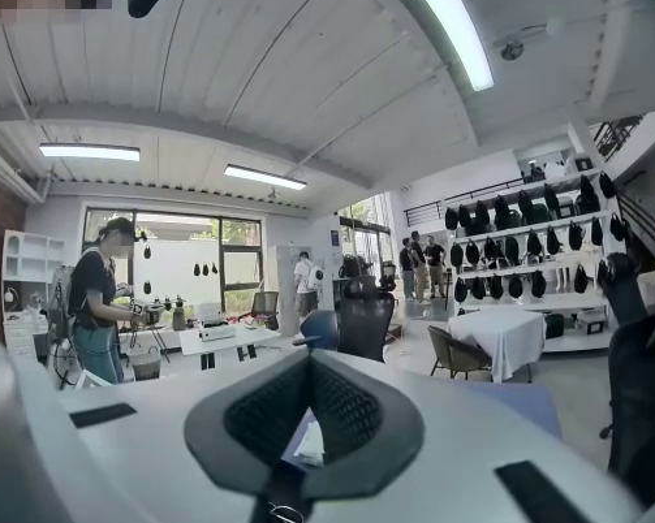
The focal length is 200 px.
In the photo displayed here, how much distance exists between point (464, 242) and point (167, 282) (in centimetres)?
478.3

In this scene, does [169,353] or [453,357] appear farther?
[169,353]

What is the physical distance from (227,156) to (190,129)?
82.3cm

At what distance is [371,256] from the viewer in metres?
5.742

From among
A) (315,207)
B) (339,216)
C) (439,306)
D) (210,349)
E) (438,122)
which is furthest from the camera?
(339,216)

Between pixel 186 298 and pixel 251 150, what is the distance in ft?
10.007

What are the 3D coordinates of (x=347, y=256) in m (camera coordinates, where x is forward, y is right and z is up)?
(5.596, 0.558, 0.130)

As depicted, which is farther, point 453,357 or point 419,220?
point 419,220

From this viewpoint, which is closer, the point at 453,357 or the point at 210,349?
the point at 210,349

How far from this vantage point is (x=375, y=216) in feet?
18.469

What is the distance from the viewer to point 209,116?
5.175ft

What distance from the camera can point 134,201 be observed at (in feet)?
8.373

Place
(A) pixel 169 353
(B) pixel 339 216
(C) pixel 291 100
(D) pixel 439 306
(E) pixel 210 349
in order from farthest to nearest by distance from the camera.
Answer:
(B) pixel 339 216
(D) pixel 439 306
(A) pixel 169 353
(C) pixel 291 100
(E) pixel 210 349

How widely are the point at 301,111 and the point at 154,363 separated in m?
3.340

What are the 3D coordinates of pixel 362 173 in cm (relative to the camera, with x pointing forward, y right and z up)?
(332.0, 64.1, 156.6)

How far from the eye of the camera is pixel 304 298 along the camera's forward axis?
3624mm

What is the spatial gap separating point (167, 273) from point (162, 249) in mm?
491

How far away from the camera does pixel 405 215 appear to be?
19.307ft

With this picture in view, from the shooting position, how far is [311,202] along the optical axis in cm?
446.5

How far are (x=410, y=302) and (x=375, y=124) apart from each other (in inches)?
158.49

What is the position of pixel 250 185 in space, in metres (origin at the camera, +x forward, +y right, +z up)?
(3.310, -1.403, 1.405)

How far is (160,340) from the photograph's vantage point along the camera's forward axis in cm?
251.6

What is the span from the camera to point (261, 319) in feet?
4.929
